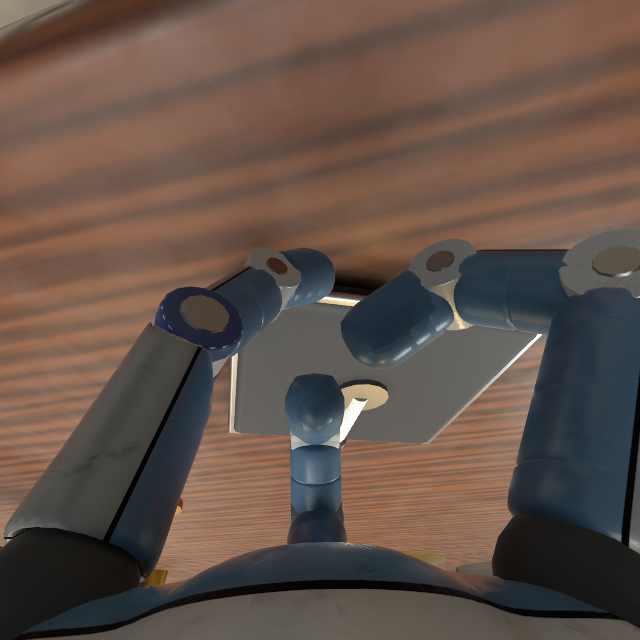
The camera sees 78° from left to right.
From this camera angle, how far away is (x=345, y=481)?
51.6cm

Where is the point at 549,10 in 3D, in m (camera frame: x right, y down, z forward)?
(0.076, -0.103, 0.130)

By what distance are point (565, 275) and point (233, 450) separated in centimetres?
40.8

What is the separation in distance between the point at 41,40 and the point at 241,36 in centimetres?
7.1

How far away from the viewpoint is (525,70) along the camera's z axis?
144 mm

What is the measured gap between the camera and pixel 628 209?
192mm

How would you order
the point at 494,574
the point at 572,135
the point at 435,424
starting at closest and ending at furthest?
1. the point at 494,574
2. the point at 572,135
3. the point at 435,424

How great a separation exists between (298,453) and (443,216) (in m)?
0.133

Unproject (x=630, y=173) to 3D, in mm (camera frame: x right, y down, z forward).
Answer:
(141, -66, 177)

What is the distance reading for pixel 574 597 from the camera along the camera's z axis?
1.69 inches

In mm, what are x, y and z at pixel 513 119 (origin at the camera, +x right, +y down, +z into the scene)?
(78, -81, 157)

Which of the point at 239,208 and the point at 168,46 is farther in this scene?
the point at 239,208

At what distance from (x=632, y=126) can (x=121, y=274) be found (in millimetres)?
252

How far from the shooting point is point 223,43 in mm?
135

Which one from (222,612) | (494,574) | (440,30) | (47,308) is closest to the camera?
(222,612)

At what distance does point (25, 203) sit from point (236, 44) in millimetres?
125

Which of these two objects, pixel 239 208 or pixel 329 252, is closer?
pixel 239 208

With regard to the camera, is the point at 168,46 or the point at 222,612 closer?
the point at 222,612

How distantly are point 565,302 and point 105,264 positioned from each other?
0.712 ft

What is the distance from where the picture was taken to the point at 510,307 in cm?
7.9

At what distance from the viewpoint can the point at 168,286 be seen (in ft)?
0.745

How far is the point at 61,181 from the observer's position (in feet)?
0.572

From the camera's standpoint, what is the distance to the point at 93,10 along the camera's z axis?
5.25 inches
